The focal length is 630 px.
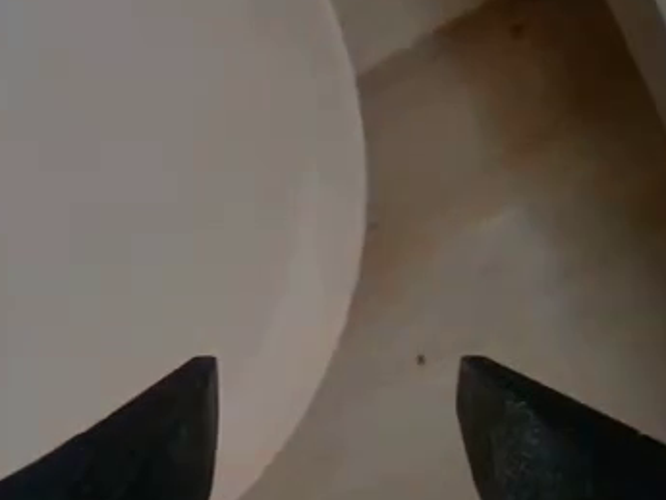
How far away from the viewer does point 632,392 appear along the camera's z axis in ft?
0.58

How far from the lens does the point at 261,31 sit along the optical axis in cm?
14.2

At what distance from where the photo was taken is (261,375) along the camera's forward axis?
157 mm

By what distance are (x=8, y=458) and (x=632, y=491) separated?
0.14 metres

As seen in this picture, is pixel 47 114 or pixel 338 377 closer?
pixel 47 114

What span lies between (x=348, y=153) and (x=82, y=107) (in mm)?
62

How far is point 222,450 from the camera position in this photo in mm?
158

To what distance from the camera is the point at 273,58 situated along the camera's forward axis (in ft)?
0.47

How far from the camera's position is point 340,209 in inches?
6.03

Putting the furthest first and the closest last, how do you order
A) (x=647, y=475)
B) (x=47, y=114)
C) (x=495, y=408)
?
1. (x=47, y=114)
2. (x=495, y=408)
3. (x=647, y=475)

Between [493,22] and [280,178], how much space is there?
6.2 centimetres

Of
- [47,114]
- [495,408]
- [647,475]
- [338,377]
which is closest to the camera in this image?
[647,475]

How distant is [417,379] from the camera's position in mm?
166

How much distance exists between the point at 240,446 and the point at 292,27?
0.10m

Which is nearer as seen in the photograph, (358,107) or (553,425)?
(553,425)

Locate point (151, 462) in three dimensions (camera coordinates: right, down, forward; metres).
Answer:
(-0.020, 0.023, 0.066)

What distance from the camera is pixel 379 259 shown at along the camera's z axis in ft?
0.52

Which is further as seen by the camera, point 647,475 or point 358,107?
point 358,107

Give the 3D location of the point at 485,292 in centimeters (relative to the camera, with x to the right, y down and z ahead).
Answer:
(3.9, 1.1, 16.5)

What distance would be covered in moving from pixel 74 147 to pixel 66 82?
0.047 feet

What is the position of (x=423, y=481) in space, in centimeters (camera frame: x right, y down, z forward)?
(2.5, 6.4, 17.2)

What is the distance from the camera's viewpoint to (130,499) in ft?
0.19
